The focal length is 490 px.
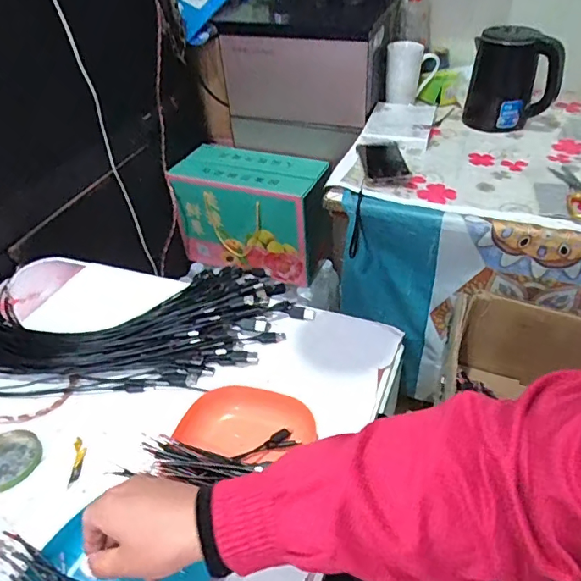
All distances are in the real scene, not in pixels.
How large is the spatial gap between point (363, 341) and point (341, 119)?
0.60m

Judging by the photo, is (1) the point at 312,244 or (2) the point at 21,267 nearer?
(2) the point at 21,267

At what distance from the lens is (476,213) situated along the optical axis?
2.571 feet

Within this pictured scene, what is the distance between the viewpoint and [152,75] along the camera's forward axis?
38.40 inches

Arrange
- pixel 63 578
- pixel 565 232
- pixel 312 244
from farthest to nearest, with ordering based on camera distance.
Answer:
1. pixel 312 244
2. pixel 565 232
3. pixel 63 578

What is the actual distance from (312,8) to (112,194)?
616 millimetres

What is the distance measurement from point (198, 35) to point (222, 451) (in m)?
0.94

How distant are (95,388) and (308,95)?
0.73 metres

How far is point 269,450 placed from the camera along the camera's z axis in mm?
494

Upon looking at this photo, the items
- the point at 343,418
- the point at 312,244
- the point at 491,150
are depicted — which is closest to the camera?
the point at 343,418

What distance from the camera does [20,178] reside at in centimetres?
76.8

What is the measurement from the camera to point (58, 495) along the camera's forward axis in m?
0.48

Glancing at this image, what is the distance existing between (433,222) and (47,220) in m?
0.62

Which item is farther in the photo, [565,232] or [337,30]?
[337,30]

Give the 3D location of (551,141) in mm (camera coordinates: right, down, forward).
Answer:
(515, -292, 966)

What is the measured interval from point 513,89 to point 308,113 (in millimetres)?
455

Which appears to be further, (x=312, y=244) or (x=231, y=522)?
(x=312, y=244)

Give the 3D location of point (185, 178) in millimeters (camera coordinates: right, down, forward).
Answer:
(-221, -237, 1070)

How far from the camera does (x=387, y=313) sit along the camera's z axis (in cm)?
94.5

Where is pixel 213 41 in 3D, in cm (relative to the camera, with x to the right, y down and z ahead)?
(-15.9, -52.0, 106.2)

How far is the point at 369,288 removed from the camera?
3.007 feet

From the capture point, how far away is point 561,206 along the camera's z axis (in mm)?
764

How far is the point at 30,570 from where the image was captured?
0.40m
